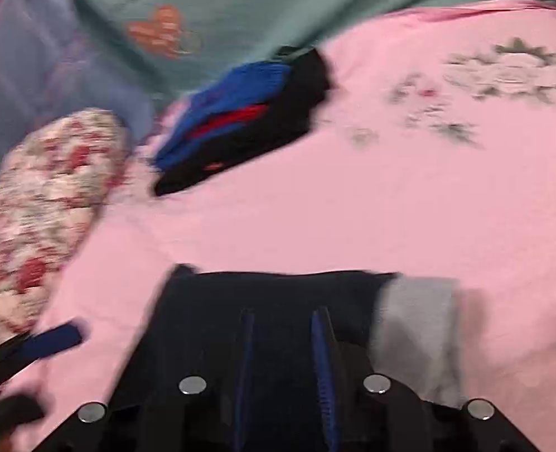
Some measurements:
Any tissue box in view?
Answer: no
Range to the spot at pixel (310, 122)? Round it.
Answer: ~45 centimetres
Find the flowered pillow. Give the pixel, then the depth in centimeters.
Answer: (39, 215), 59 centimetres
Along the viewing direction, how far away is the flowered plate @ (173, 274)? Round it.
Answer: There isn't a flowered plate in this view.
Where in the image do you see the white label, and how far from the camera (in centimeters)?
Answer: No white label in view, so I can't say.
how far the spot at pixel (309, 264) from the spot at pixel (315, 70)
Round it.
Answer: ~31 centimetres
